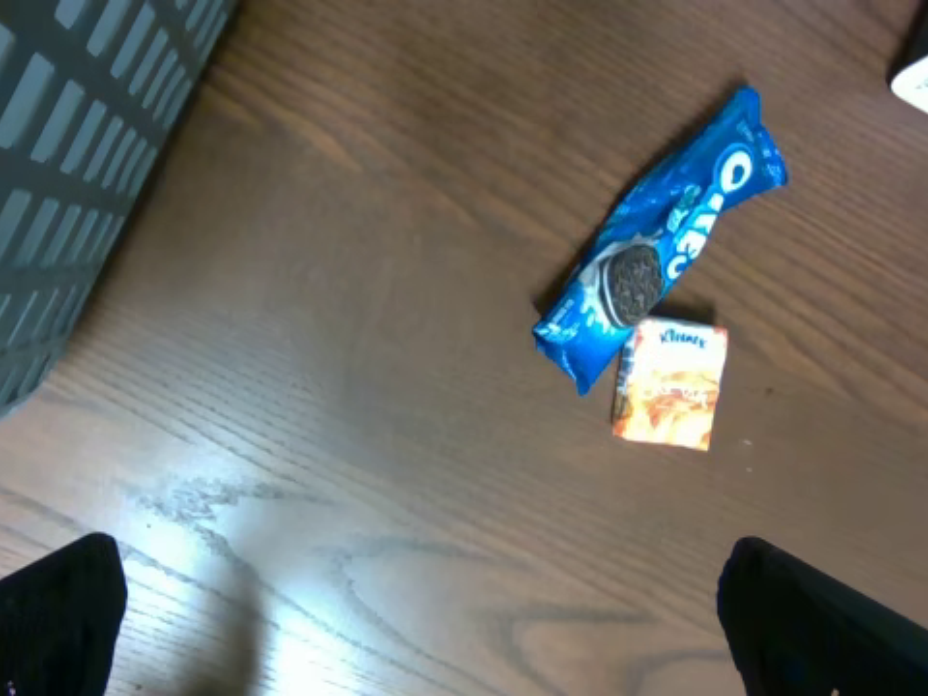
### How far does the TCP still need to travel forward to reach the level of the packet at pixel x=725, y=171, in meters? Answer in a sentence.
Moving straight along its axis, the tool tip reaches the level of the packet at pixel x=725, y=171 after 0.28 m.

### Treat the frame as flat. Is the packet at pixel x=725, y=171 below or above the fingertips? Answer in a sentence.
In the frame, the packet at pixel x=725, y=171 is above the fingertips.

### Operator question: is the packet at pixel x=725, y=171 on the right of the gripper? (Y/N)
Y

